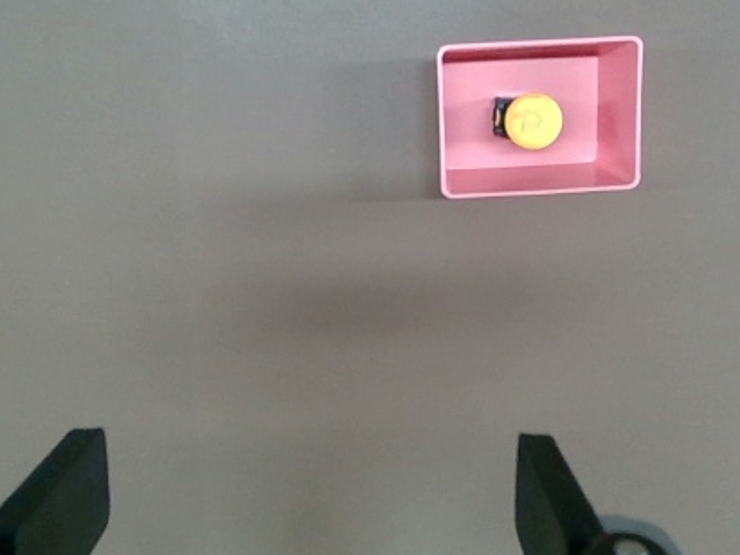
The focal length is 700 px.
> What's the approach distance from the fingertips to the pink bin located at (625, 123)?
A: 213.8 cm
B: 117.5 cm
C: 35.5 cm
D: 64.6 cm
C
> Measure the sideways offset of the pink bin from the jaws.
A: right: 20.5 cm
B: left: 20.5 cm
A
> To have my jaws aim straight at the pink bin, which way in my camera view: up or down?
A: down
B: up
B
